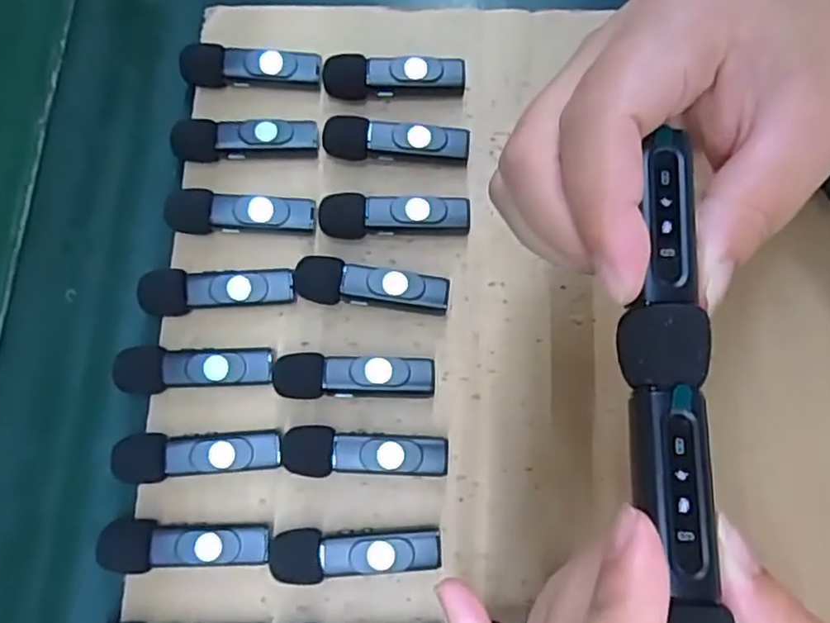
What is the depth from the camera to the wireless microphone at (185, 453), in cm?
26.2
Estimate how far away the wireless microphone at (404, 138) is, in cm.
29.4
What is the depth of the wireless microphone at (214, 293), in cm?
27.9
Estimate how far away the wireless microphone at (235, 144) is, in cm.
29.6
